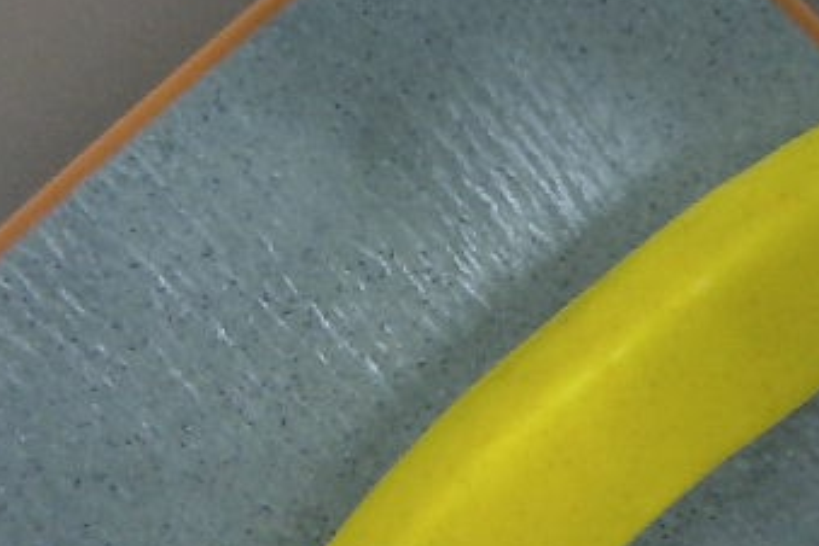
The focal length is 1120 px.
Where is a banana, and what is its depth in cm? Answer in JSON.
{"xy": [805, 262], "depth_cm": 19.1}
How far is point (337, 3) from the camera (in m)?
0.215
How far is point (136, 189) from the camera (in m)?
0.211
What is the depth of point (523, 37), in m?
0.218
